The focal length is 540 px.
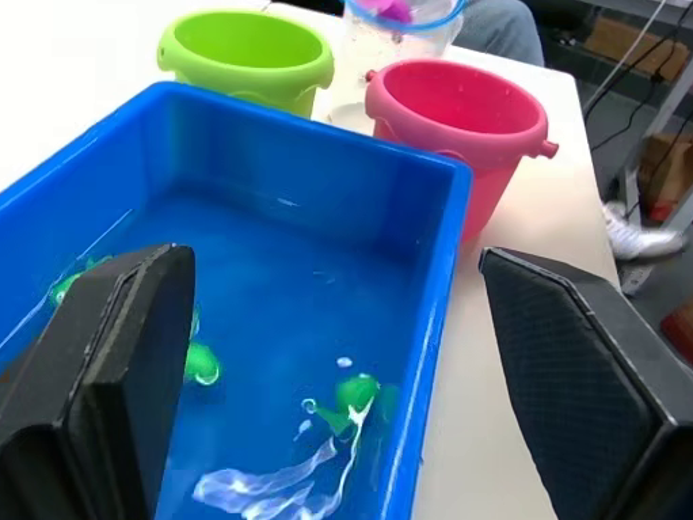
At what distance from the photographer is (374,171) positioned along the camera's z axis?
0.286 metres

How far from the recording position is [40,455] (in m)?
0.052

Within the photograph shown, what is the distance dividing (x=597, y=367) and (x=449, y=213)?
0.182m

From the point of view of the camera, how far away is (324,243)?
0.310m

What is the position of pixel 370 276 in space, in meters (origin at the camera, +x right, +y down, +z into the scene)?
(0.013, 0.009, 0.295)

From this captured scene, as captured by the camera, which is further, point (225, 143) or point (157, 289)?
point (225, 143)

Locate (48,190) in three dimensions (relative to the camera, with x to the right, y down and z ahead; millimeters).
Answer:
(-124, -29, 213)

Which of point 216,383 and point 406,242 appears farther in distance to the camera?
point 406,242

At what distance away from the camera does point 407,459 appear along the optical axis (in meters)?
0.128

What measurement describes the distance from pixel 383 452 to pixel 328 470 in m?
0.053

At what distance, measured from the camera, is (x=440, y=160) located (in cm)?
27.6

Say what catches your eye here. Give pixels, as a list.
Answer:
- water float green fish [347, 394]

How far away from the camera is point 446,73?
358mm

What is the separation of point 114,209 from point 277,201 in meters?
0.090

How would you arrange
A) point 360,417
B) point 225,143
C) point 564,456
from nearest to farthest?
point 564,456 → point 360,417 → point 225,143

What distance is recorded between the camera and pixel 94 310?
6.2 cm

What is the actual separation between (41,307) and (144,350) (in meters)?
0.202

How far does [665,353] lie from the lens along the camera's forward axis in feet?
0.208
